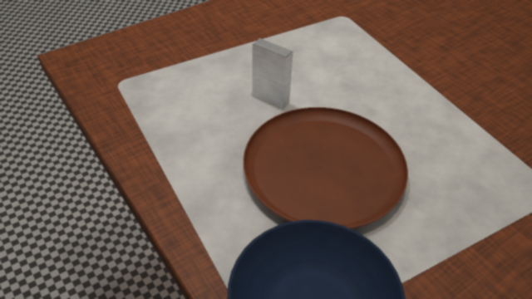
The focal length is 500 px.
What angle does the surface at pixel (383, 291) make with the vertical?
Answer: Approx. 43°
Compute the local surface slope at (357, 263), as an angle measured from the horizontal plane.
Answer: Approx. 42°
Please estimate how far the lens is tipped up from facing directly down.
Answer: Approx. 44°
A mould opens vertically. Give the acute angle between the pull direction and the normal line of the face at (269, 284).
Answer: Approx. 28°
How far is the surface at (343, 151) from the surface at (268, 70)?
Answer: Approx. 0.145 m
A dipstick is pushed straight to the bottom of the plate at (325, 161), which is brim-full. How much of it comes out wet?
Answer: Approx. 0.012 m
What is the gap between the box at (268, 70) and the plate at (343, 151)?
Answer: Approx. 0.021 m
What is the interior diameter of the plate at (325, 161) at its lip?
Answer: Approx. 0.194 m
